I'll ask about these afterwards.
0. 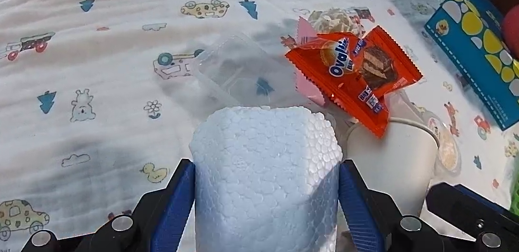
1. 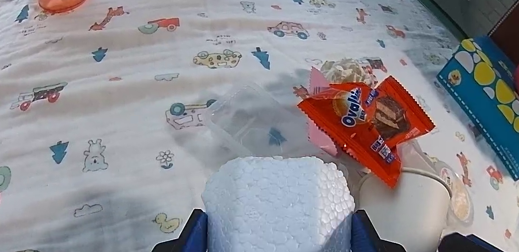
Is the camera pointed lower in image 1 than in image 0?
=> No.
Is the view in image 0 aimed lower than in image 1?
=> Yes.
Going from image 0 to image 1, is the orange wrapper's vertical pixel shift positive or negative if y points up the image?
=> Negative.
